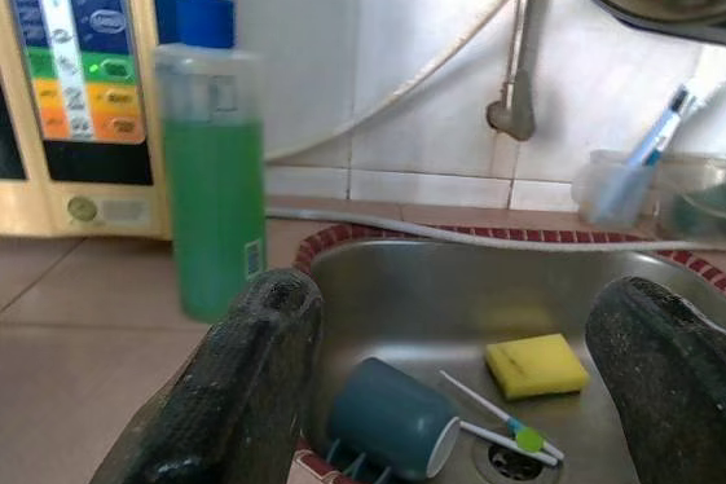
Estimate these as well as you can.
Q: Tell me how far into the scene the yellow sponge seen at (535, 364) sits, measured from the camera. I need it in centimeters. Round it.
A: About 56 centimeters
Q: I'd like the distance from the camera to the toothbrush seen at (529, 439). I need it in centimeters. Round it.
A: About 50 centimeters
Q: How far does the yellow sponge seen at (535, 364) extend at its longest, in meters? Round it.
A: About 0.10 meters
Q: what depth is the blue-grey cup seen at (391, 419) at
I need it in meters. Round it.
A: About 0.43 meters
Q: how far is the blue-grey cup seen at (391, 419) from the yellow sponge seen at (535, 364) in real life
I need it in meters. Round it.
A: About 0.20 meters
